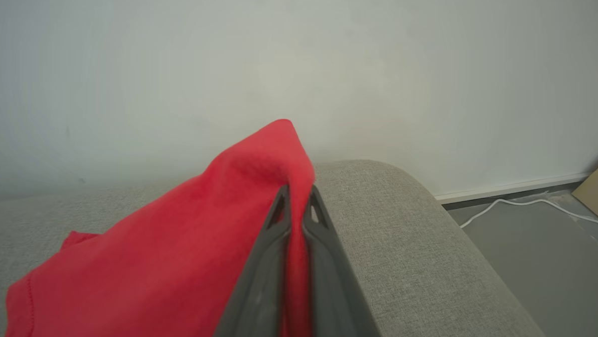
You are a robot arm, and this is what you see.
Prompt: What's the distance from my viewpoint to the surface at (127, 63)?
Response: Along the camera's viewing axis, the surface at (127, 63) is 33.5 centimetres out.

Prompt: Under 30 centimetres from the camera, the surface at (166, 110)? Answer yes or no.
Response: no

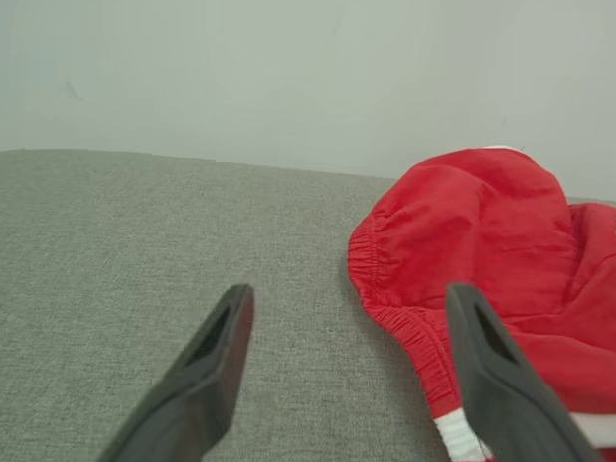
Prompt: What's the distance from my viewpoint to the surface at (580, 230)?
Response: Along the camera's viewing axis, the surface at (580, 230) is 27.9 centimetres out.

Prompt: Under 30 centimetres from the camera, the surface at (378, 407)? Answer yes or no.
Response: yes

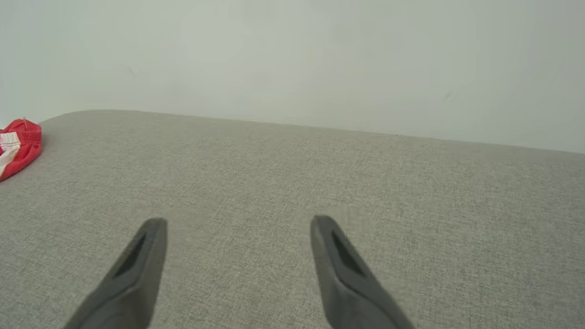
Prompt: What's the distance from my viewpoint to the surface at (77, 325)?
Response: Along the camera's viewing axis, the surface at (77, 325) is 6.4 centimetres out.

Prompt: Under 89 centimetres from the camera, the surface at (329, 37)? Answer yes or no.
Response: yes

